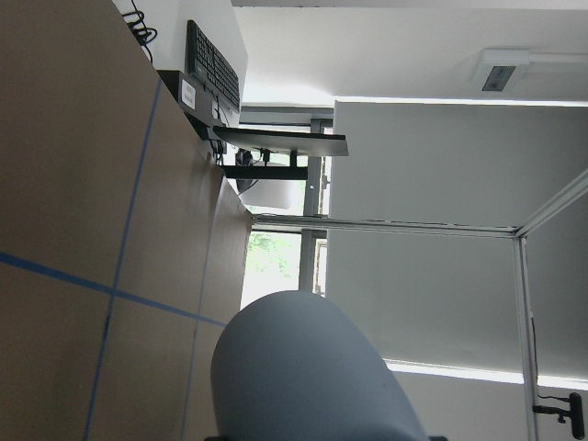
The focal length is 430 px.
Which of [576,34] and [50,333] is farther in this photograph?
[576,34]

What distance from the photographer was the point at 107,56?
2.076 feet

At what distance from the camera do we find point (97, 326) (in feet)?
2.139

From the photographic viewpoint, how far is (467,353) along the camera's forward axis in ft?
7.822

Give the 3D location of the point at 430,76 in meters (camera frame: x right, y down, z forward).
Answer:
(0.835, -0.892, 2.611)

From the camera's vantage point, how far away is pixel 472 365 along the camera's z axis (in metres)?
2.364

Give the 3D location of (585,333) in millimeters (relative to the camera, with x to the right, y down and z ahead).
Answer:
(1622, 622, 2360)

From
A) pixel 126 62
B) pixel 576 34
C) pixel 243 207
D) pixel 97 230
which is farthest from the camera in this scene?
pixel 576 34

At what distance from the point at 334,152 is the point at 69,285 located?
82.3 cm

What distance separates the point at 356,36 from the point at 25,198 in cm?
222.4

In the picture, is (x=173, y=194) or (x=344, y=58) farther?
(x=344, y=58)

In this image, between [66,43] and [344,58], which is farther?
[344,58]

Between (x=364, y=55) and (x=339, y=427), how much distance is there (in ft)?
8.540

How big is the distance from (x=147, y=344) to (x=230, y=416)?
2.288 feet

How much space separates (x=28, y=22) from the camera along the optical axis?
481 millimetres

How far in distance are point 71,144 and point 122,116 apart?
0.451 feet

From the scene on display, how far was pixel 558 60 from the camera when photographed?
2.369 metres

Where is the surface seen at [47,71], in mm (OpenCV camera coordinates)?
(-298, -183, 514)

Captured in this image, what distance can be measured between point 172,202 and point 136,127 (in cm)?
20.0

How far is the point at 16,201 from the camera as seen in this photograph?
48.3 cm

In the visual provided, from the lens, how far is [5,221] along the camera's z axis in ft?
1.537

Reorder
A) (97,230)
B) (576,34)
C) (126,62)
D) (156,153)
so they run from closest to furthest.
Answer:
(97,230) < (126,62) < (156,153) < (576,34)

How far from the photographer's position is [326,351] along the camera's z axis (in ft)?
0.622
